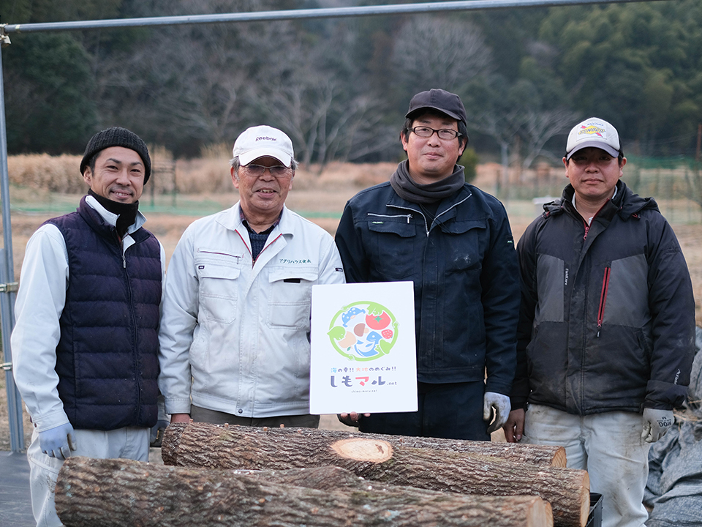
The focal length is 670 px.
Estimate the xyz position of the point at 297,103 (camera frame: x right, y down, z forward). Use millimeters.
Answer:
(-1615, -4867, 20368)

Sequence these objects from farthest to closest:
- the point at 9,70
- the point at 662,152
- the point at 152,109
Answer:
the point at 152,109 > the point at 662,152 > the point at 9,70

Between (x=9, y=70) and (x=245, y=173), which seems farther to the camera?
(x=9, y=70)

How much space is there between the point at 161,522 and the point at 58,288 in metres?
0.88

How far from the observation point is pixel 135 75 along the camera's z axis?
732 inches

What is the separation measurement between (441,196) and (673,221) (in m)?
9.15

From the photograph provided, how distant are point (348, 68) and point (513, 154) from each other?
6.02 m

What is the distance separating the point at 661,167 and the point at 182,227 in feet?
29.1

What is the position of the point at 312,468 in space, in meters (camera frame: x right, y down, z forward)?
(-0.12, 0.65, 2.12)

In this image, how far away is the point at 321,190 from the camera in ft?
54.4

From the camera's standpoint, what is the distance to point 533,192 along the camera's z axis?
51.2 ft

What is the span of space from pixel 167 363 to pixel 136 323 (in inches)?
8.4

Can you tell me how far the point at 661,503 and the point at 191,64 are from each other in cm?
1930

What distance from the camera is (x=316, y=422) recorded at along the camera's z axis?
9.05 feet

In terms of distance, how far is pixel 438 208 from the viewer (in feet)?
8.76

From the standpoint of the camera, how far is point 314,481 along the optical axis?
6.64 ft

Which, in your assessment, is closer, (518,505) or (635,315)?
(518,505)

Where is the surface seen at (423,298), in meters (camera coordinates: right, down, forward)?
(0.28, 0.14, 2.61)

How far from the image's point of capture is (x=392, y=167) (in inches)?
733

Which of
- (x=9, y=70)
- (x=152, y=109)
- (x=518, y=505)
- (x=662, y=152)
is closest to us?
(x=518, y=505)

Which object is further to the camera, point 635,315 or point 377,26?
point 377,26

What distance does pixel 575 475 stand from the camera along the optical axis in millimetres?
2049

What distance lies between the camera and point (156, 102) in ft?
63.5
